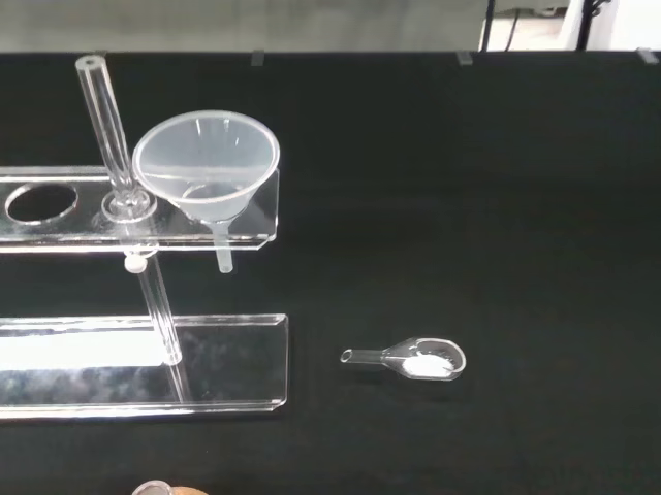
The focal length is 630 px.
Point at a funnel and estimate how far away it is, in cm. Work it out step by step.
Location: (202, 160)
Opposite edges: (181, 208), (268, 129)
Apparent span = √((268 − 181)² + (208 − 129)²) = 118 px
Physical span ≈ 7.9 cm
Distance from the camera = focal length × physical span / apparent span = 630 × 7.9 / 118 = 42.2 cm
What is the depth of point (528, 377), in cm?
55.0
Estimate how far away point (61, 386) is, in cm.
53.3
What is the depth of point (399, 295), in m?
0.614
